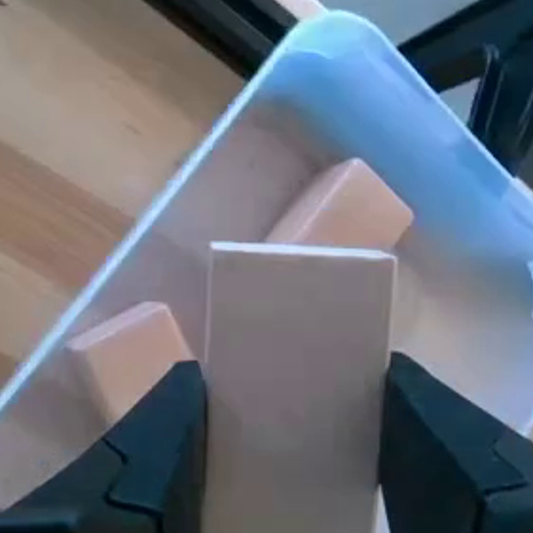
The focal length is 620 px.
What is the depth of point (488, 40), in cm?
23.8
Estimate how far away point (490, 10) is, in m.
0.24
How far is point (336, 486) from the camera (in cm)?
9.7
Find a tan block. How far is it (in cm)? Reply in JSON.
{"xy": [133, 346], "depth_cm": 17.5}
